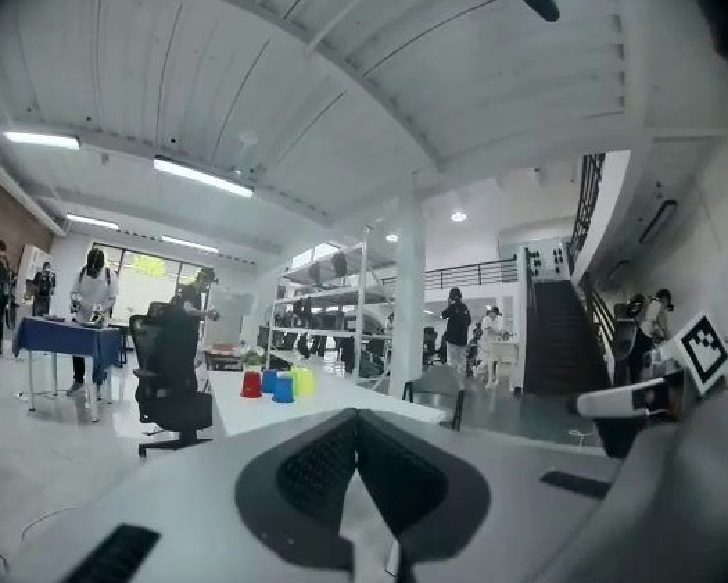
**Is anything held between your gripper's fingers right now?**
No, nothing

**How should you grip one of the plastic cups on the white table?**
Close the fingers gently around its sides so that the cup isn't squashed or knocked into its neighbours.

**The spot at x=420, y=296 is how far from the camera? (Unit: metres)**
2.10

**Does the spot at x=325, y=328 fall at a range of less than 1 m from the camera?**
No.

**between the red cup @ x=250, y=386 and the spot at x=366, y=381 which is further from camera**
spot at x=366, y=381

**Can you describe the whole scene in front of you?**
You're in a bright, open workspace with a pale ceiling, strip lights, a tall metal shelving unit and a dark staircase leading up to a railed upper level. Several people are standing around the room, one of them at a table covered with a blue cloth. Ahead of your gripper is a white table with a few colourful cups on it, and a black office chair stands to its left.

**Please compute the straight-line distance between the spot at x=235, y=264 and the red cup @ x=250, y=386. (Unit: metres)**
5.36

